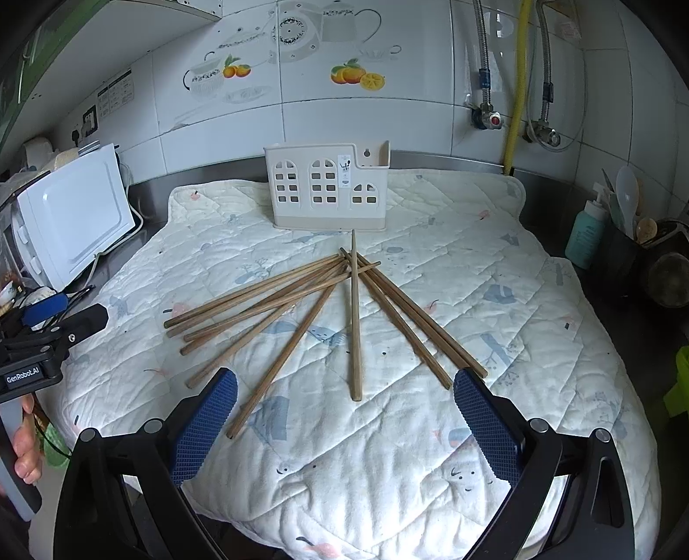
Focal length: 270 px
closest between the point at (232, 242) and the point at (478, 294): the point at (478, 294)
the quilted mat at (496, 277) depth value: 31.3 cm
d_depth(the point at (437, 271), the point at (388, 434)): 16.2 cm
